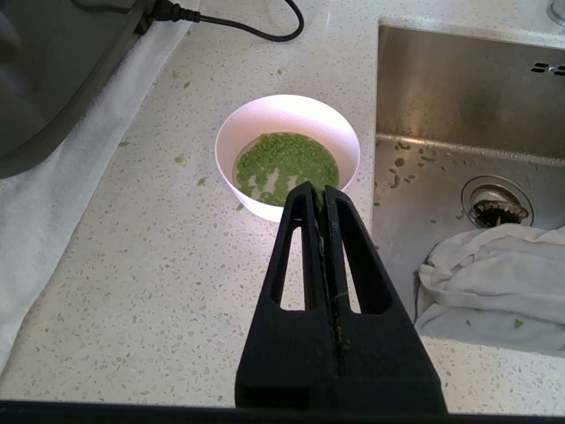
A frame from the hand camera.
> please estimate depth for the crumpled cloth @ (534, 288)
It's roughly 53.1 cm from the lens.
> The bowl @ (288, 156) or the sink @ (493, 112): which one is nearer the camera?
The bowl sits closer.
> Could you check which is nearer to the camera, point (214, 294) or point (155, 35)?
I'd say point (214, 294).
